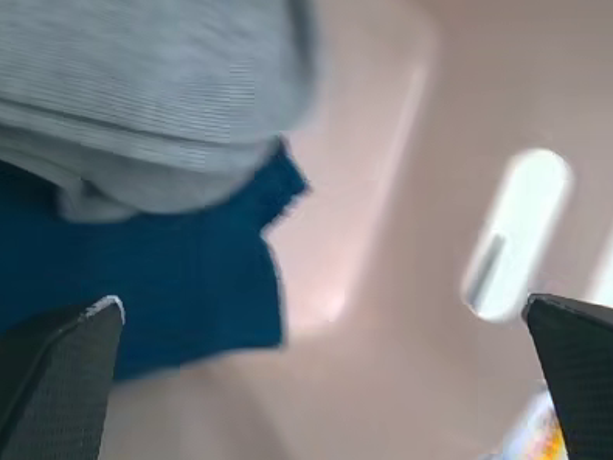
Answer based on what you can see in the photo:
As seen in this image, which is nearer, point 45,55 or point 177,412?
point 45,55

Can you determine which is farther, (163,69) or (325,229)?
(325,229)

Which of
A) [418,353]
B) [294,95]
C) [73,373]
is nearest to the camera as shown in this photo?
[73,373]

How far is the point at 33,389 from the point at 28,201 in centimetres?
11.6

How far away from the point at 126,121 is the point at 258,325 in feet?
0.371

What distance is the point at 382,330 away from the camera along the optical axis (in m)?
0.279

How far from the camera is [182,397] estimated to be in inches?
8.23

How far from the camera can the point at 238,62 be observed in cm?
17.2

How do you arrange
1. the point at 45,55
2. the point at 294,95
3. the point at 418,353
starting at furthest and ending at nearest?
1. the point at 418,353
2. the point at 294,95
3. the point at 45,55

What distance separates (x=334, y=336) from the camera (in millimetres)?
279

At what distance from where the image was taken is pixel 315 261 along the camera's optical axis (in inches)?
10.47

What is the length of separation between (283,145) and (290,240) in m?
0.047

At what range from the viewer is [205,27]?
16.3cm

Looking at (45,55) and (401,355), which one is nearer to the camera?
(45,55)

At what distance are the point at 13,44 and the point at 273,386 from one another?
0.156 metres

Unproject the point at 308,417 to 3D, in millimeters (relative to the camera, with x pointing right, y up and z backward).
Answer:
(0, -71, -228)

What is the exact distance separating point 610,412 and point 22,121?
12.7cm

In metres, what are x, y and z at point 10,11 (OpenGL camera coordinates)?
(-0.066, 0.049, -0.133)

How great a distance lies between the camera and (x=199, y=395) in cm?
21.4

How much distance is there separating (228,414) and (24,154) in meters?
0.114

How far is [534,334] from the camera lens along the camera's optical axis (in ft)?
0.335

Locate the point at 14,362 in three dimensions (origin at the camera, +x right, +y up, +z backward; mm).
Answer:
(-34, -16, -69)

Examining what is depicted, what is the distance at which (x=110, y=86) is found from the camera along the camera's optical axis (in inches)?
5.69
